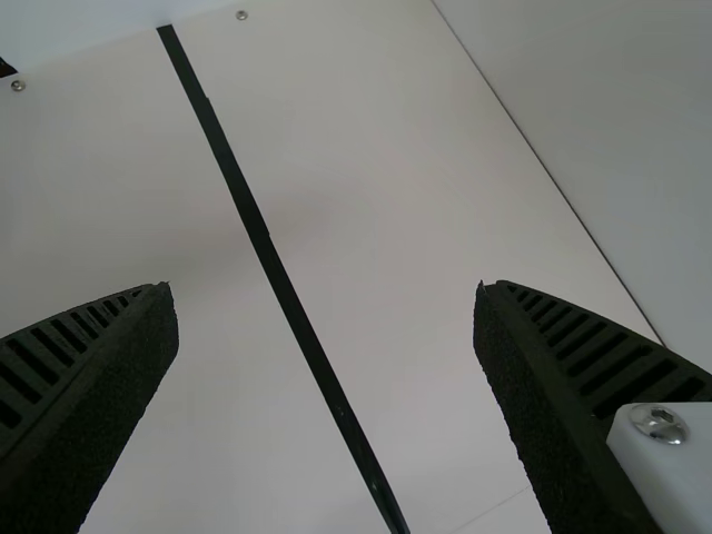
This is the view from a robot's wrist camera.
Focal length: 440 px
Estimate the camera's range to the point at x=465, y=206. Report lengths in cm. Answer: ~45.8 cm
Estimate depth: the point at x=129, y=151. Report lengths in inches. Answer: ~17.8 in
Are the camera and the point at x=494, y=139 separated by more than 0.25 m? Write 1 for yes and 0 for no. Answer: 1
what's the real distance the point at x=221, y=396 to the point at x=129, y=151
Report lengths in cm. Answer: ~27.1 cm
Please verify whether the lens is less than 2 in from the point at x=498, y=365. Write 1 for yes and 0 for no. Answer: 0
